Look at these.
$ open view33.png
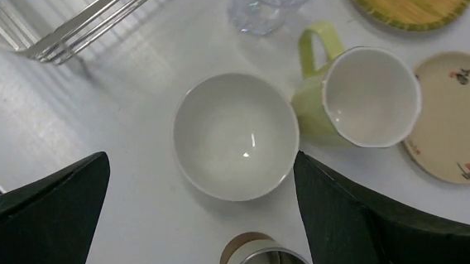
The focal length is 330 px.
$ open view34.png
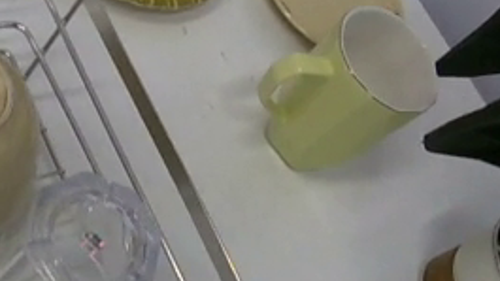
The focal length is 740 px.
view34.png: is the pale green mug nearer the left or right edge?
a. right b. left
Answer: a
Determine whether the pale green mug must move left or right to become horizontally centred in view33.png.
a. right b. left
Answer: b
